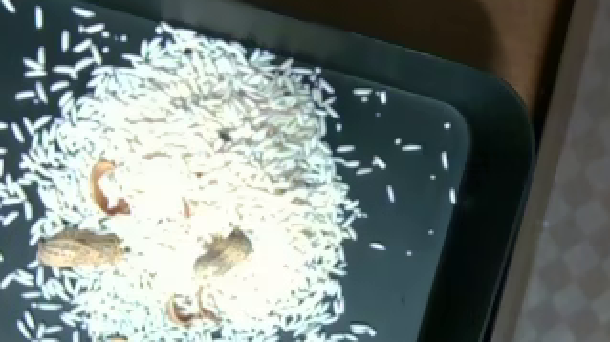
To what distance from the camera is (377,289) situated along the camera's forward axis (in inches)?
9.21

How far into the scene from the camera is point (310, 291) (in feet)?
0.760

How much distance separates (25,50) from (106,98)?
0.094 ft

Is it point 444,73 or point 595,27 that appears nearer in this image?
point 444,73

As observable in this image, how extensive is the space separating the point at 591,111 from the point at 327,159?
0.338 ft

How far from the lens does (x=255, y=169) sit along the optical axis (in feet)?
0.728

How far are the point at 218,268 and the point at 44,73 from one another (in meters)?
0.086

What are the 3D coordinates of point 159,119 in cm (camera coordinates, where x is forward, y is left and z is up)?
(22.3, 4.8, 1.7)

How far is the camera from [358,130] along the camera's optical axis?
228 millimetres

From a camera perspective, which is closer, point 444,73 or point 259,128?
point 444,73

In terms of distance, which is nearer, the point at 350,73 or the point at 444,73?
the point at 444,73

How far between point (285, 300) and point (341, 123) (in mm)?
68

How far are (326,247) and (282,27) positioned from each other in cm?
7.9

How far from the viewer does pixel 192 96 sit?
0.222m

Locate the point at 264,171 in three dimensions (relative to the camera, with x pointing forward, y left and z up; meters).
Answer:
(0.223, 0.013, 0.000)

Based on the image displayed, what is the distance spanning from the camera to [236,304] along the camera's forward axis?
0.231 meters

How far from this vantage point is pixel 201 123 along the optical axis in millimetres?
222

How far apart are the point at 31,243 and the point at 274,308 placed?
0.086 meters

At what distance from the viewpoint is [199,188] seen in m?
0.222

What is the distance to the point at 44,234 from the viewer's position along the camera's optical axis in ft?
0.754

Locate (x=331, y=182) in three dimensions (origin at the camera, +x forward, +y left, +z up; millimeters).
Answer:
(228, -10, -4)
